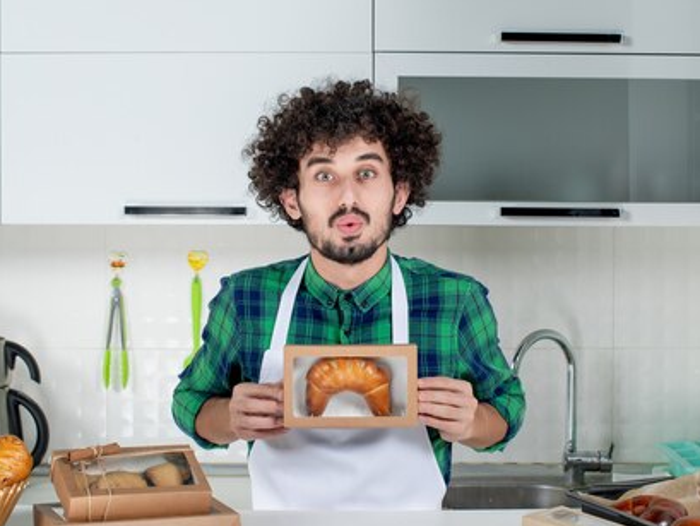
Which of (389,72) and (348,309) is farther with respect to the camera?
(389,72)

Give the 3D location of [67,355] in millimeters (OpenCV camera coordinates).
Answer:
(-628, 205, 3103)

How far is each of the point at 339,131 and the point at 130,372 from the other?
1211 mm

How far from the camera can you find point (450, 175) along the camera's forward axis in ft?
9.02

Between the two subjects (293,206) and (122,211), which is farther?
(122,211)

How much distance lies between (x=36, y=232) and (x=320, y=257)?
45.8 inches

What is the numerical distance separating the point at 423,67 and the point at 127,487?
1.35 m

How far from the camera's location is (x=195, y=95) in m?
2.70

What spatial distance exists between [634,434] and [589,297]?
1.06 ft

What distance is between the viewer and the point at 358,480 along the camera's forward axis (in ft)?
6.93

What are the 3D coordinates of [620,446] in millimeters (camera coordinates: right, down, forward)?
(605, 410, 3112)

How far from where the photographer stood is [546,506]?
2.97 m

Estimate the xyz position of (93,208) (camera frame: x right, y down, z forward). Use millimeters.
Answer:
(-499, -107, 2708)

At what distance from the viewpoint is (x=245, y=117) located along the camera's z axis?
2691mm

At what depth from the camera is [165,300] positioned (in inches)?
122

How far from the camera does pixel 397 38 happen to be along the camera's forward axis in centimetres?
269

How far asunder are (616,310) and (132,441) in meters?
1.12

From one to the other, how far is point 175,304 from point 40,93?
62 centimetres

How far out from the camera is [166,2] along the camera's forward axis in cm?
269

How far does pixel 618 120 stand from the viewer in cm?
275

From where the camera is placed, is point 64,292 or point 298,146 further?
point 64,292
